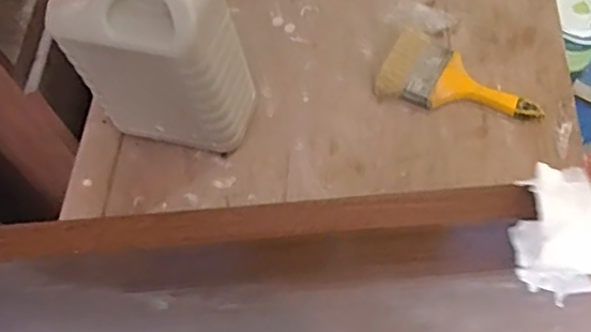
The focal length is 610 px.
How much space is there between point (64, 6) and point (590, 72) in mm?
1515

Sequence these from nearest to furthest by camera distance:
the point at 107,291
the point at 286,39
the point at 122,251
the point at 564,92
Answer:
the point at 122,251 → the point at 107,291 → the point at 564,92 → the point at 286,39

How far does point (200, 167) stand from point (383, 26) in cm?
33.4

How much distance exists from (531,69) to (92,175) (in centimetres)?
61.1

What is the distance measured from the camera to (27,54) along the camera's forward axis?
2.994 ft

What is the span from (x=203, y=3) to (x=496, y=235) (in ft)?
1.459

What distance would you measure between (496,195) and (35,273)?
0.251m

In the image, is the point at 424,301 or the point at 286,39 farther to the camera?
the point at 286,39

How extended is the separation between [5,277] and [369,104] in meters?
0.560

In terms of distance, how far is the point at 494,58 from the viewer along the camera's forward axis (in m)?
0.847

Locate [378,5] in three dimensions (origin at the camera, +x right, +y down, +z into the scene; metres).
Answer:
(0.130, -0.240, 0.925)

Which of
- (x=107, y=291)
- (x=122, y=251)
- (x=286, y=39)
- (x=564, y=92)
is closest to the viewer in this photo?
(x=122, y=251)

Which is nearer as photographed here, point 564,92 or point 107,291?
point 107,291

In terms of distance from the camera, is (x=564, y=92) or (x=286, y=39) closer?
(x=564, y=92)

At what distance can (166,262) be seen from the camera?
34.8 centimetres

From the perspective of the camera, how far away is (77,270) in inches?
13.78

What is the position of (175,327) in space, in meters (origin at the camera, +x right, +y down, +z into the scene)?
(-0.082, 0.114, 0.440)

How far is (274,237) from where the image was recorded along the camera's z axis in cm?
32.2

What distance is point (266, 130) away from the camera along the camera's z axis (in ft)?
2.750

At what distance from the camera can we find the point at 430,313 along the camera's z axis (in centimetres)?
44.3

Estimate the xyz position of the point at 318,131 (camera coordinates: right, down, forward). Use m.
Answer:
(0.035, -0.046, 0.827)

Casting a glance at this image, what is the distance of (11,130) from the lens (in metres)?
1.014

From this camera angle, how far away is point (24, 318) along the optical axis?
0.412 meters
